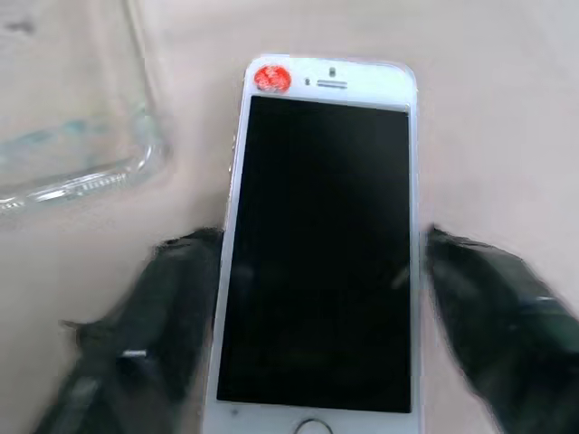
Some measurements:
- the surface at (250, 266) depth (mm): 93
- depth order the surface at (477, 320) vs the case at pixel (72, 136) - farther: case at pixel (72, 136)
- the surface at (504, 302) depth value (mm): 64
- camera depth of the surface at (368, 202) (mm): 101
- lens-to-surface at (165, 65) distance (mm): 119
